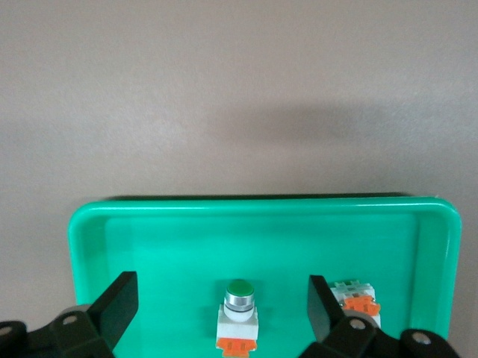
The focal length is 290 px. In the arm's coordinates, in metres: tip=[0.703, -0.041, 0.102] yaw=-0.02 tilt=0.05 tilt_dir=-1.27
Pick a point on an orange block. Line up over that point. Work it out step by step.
Orange block: pixel (233, 347)
Going straight down, the gripper lands at: (228, 234)
Offset right in the picture: about 0.003 m
Offset up in the picture: about -0.097 m
Picture right, in the arm's axes = (cos(yaw), sin(yaw)) = (cos(-0.02), sin(-0.02)) = (1.000, -0.020)
Picture up, in the arm's axes = (-sin(yaw), cos(yaw)) = (0.020, 1.000)
Move = offset right * picture right + offset up * picture up = 0.003 * (1.000, -0.020) + (-0.097) * (0.020, 1.000) = (0.001, -0.097) m
Target = tip + move = (0.703, -0.041) + (0.001, -0.097) = (0.704, -0.138) m
Distance to move = sqrt(0.001^2 + (-0.097)^2) = 0.097 m
Lined up before moving (within 0.02 m)? 0.097 >= 0.02, so no
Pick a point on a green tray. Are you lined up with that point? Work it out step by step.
Green tray: pixel (187, 247)
Going straight down, the gripper lands at: (228, 234)
Offset right in the picture: about -0.040 m
Offset up in the picture: about -0.013 m
Picture right, in the arm's axes = (cos(yaw), sin(yaw)) = (cos(-0.02), sin(-0.02)) = (1.000, -0.020)
Picture up, in the arm's axes = (-sin(yaw), cos(yaw)) = (0.020, 1.000)
Move = offset right * picture right + offset up * picture up = -0.040 * (1.000, -0.020) + (-0.013) * (0.020, 1.000) = (-0.040, -0.012) m
Target = tip + move = (0.703, -0.041) + (-0.040, -0.012) = (0.663, -0.053) m
Distance to move = sqrt((-0.040)^2 + (-0.012)^2) = 0.042 m
Lined up (within 0.02 m)? 0.042 >= 0.02, so no
